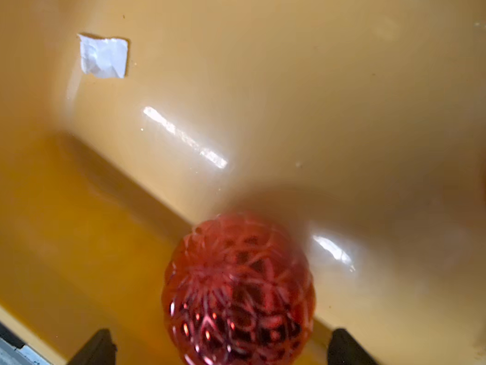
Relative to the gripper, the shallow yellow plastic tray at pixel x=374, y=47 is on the right.
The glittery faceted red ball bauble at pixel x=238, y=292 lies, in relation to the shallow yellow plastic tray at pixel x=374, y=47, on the left side of it in the image.
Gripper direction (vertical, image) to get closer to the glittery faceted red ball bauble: up.
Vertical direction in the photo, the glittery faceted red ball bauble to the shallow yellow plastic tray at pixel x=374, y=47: up.
